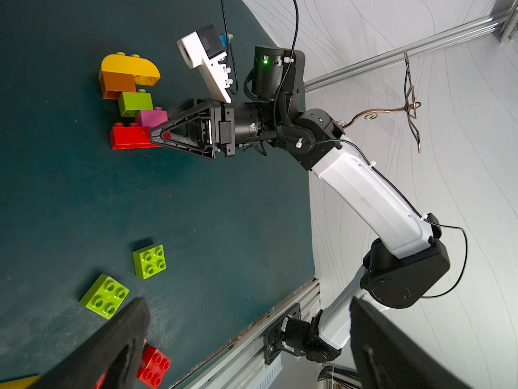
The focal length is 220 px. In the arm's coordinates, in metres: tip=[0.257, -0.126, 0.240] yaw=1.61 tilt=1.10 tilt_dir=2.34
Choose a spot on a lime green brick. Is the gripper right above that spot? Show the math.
Lime green brick: at (106, 293)
Going straight down, the gripper lands at: (69, 264)
Offset right in the picture ≈ 0.032 m
Offset up in the picture ≈ -0.031 m
Picture right, in the arm's axes = (cos(yaw), sin(yaw)) = (cos(1.61), sin(1.61)) = (-0.039, 0.999)
Picture up, in the arm's axes = (-sin(yaw), cos(yaw)) = (-0.999, -0.039)
Move = offset right × picture right + offset up × picture up = 0.032 × (-0.039, 0.999) + (-0.031) × (-0.999, -0.039) = (0.030, 0.033) m
Goal = tip + move = (0.257, -0.126) + (0.030, 0.033) = (0.287, -0.093) m
Length of the move = √(0.030² + 0.033²) = 0.045 m
Lined up (within 0.02 m)? 0.045 ≥ 0.02, so no
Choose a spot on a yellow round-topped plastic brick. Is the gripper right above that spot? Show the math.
Yellow round-topped plastic brick: at (123, 64)
Going straight down, the gripper lands at: (69, 264)
Offset right in the picture ≈ 0.017 m
Offset up in the picture ≈ 0.208 m
Picture right, in the arm's axes = (cos(yaw), sin(yaw)) = (cos(1.61), sin(1.61)) = (-0.039, 0.999)
Picture up, in the arm's axes = (-sin(yaw), cos(yaw)) = (-0.999, -0.039)
Move = offset right × picture right + offset up × picture up = 0.017 × (-0.039, 0.999) + 0.208 × (-0.999, -0.039) = (-0.208, 0.009) m
Goal = tip + move = (0.257, -0.126) + (-0.208, 0.009) = (0.049, -0.117) m
Length of the move = √((-0.208)² + 0.009²) = 0.208 m
Lined up (within 0.02 m)? 0.208 ≥ 0.02, so no
